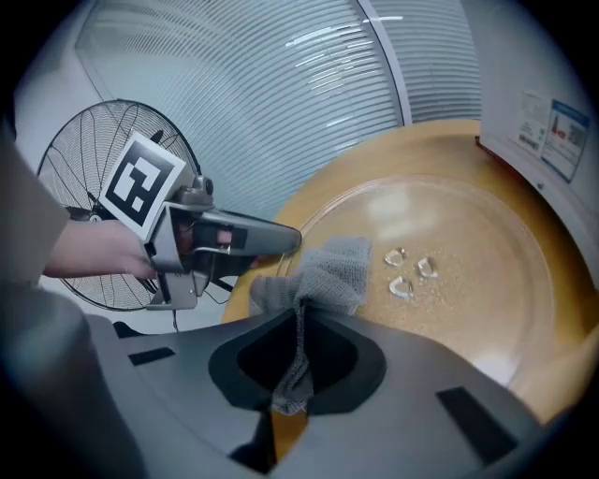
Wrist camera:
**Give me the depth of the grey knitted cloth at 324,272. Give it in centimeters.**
11.4 cm

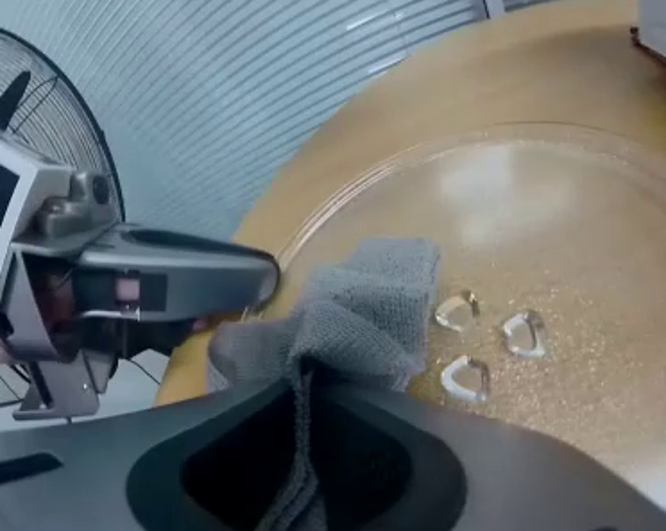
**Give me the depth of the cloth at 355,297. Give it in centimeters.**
12.1 cm

